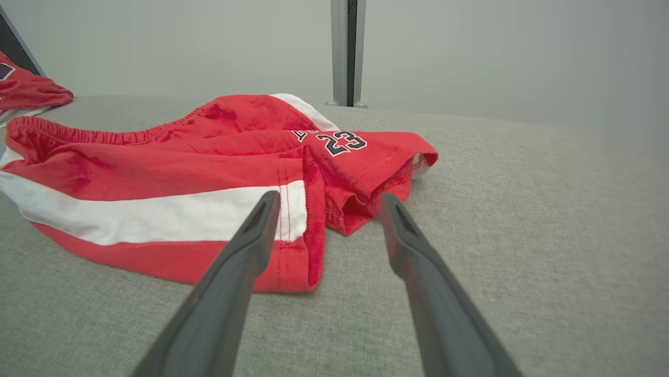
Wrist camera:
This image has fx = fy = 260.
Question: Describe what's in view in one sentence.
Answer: Two gripper fingers reach toward a crumpled red garment with a white stripe and the number 23, lying on a grey surface with another bit of red fabric at the left edge.

Question: What's the z-distance of the garment at pixel column 172, row 173 from the camera? No need to be exact.
Answer: 18 centimetres

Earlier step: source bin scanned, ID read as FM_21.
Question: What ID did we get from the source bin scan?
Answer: The source bin ID was FM_21.

Question: How much distance separates the camera from the point at column 466, row 352? No need to be exact.
Answer: 5 centimetres

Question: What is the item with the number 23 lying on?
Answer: a grey fabric-like surface

